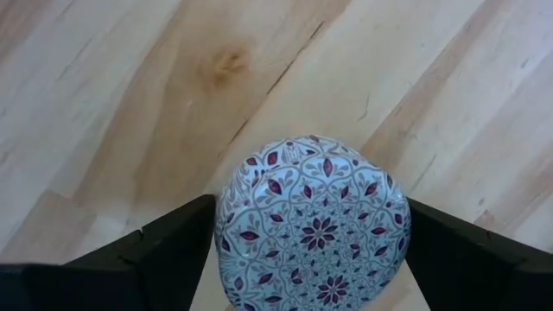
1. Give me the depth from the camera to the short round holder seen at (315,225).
I'd say 8.0 centimetres.
